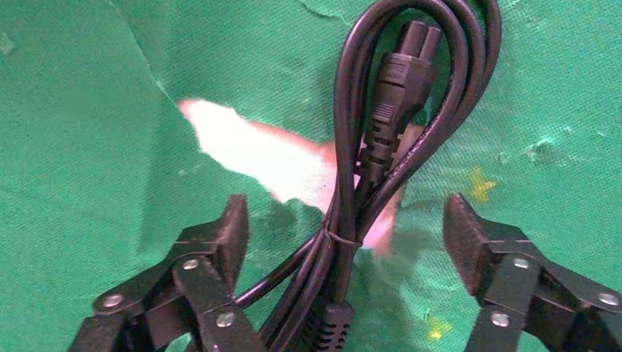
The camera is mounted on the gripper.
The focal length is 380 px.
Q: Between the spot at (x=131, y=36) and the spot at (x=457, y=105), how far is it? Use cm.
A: The actual distance between the spot at (x=457, y=105) and the spot at (x=131, y=36) is close to 13.6 centimetres.
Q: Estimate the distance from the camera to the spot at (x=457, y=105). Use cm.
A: The range from the camera to the spot at (x=457, y=105) is 14.6 centimetres.
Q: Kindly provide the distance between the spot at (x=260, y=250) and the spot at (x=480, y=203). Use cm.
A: distance from the spot at (x=260, y=250) to the spot at (x=480, y=203) is roughly 10.2 centimetres
